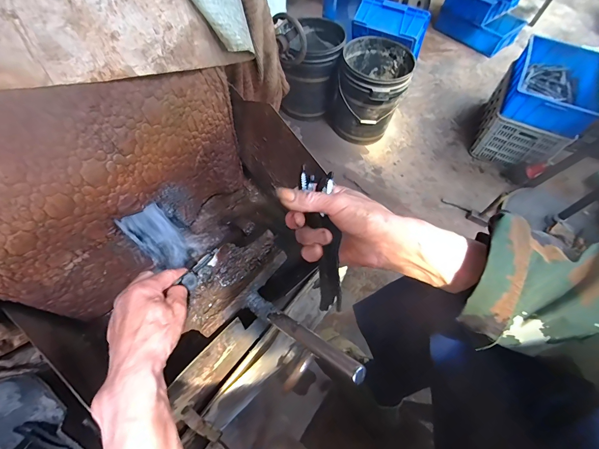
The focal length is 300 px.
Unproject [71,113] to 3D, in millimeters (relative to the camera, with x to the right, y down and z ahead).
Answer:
(-256, -125, 334)

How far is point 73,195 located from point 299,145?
0.305 metres

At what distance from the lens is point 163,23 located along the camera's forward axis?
14.87 inches

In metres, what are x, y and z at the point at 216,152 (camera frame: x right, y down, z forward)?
(-0.154, -0.133, 0.558)

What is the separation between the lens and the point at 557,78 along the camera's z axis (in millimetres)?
1679

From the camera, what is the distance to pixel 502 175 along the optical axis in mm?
1738

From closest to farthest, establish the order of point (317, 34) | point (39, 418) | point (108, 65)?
point (108, 65)
point (39, 418)
point (317, 34)

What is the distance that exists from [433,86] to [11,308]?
2414mm

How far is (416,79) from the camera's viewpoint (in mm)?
2174

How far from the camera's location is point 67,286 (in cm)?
43.0

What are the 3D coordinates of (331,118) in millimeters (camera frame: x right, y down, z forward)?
(185, -623, 1778)

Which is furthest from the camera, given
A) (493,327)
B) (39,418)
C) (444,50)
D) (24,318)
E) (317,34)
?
(444,50)

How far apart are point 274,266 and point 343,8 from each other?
2.156 meters

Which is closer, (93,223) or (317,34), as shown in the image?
(93,223)

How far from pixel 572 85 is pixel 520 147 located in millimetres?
438

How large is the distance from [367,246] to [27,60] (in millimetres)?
394

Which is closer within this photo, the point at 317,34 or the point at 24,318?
the point at 24,318

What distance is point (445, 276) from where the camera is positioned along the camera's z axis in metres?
0.300

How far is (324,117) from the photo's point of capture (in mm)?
1798

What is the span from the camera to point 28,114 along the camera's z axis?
0.308 metres

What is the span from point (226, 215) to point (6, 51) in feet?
1.385

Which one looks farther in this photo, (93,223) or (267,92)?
(267,92)

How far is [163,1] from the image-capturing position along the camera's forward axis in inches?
14.78
